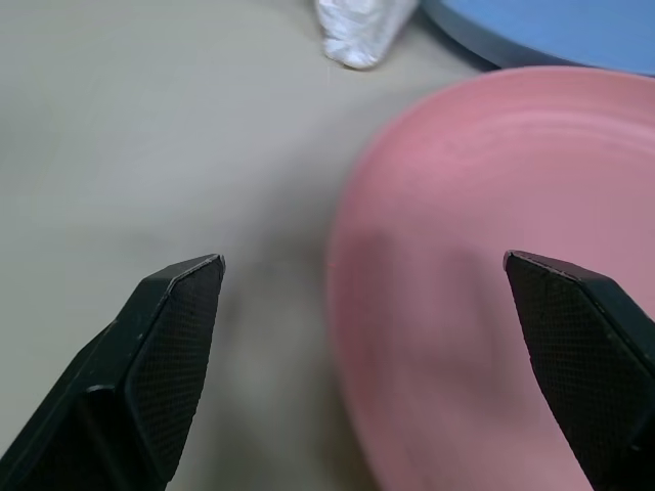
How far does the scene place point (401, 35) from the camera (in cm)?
21.9

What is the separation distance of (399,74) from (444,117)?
0.185 feet

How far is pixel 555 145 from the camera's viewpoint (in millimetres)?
175

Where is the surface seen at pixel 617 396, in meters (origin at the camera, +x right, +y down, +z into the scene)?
(0.045, 0.024, 0.062)

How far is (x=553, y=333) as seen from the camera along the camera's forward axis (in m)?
0.080

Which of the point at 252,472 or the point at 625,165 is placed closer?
the point at 252,472

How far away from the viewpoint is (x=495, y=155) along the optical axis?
0.167 m

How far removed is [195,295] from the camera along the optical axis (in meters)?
0.083

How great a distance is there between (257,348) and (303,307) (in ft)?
0.063

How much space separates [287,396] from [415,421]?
0.119ft

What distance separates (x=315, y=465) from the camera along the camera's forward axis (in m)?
0.107

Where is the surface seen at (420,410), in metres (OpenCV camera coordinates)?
(0.026, 0.046, 0.110)

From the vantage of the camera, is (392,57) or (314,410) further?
(392,57)

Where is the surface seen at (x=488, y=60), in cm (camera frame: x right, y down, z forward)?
(8.6, -9.6, 21.0)

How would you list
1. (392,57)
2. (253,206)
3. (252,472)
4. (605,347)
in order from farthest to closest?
(392,57)
(253,206)
(252,472)
(605,347)

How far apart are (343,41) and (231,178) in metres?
0.092

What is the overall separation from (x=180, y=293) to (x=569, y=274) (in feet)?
0.242

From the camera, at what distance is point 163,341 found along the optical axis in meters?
0.066

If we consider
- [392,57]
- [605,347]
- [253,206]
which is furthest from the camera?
[392,57]

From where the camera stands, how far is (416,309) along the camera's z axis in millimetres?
126

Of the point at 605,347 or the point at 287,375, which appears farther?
the point at 287,375

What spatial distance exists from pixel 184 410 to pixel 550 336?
73 millimetres

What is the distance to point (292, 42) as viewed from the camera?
216 millimetres
